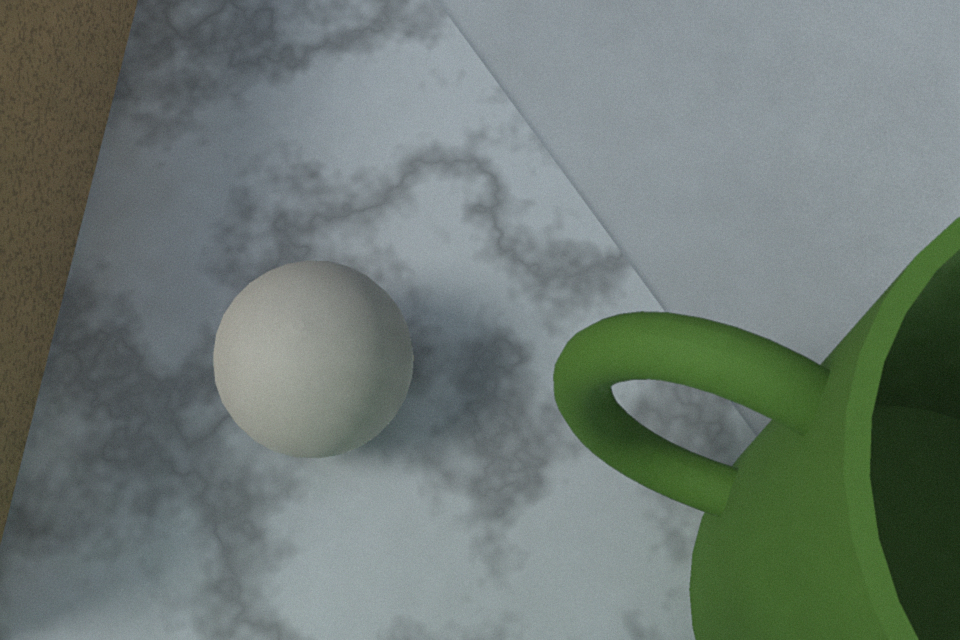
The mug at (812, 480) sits 14.3 cm from the camera.
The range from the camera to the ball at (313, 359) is 20.9 cm.
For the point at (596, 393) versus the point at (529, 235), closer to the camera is the point at (596, 393).
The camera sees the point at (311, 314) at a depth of 21.1 cm.
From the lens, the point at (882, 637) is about 12.5 cm away.
